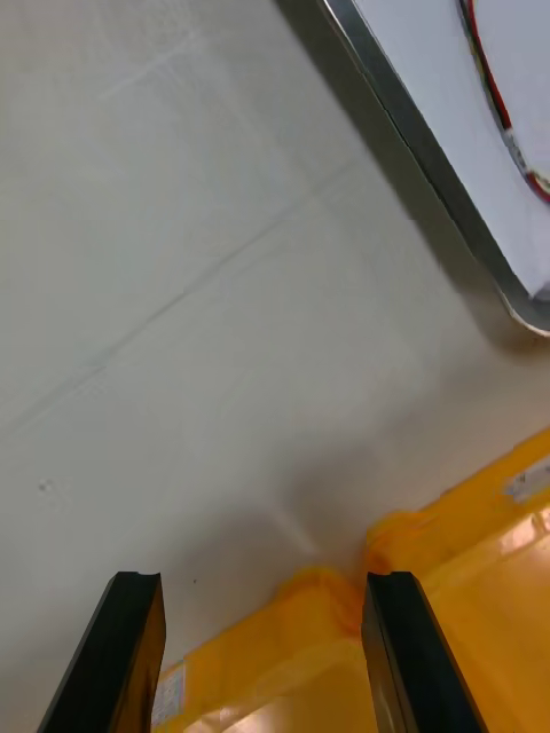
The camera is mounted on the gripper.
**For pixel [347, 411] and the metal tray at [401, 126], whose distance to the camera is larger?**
Pixel [347, 411]

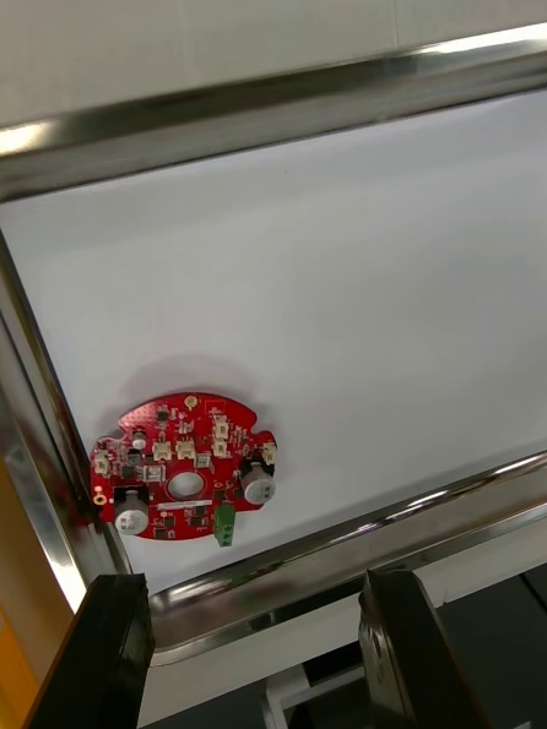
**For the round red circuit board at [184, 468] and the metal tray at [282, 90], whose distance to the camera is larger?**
The round red circuit board

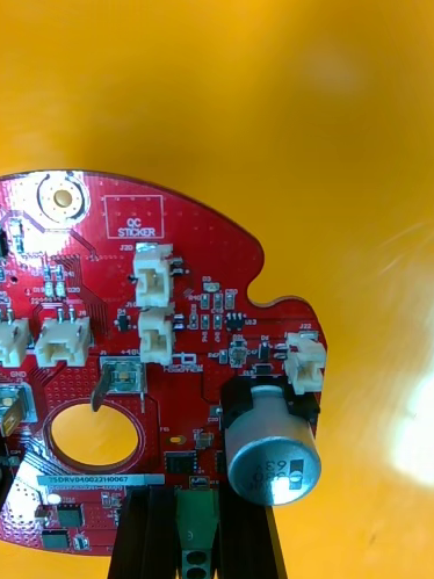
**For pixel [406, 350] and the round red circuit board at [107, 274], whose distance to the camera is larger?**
Pixel [406, 350]

